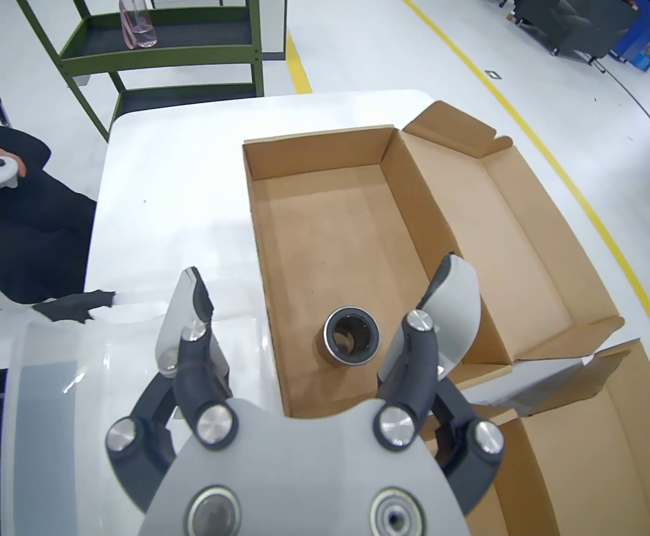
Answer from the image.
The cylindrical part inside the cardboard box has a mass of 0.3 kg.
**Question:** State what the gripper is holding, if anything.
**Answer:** The gripper isn't holding anything; its fingers are open.

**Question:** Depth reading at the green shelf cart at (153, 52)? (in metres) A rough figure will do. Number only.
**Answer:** 0.71

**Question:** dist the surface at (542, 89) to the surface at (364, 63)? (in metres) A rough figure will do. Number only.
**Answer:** 1.34

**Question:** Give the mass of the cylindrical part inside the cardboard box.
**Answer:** The cylindrical part has a mass of 0.3 kg.

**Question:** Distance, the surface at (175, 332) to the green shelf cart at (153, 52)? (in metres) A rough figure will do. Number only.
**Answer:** 1.03

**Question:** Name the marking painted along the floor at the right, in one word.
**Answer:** Line

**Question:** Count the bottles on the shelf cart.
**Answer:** There is one bottle on the shelf cart.

